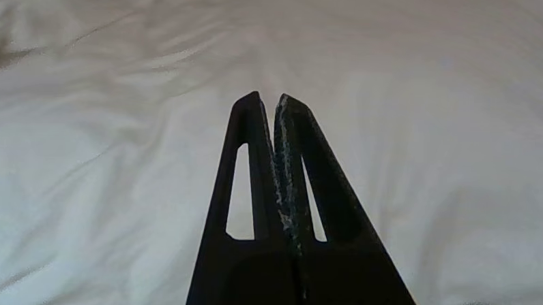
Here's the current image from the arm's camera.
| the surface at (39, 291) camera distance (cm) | 44 |
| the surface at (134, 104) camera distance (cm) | 52 |
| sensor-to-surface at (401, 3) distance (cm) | 60 |
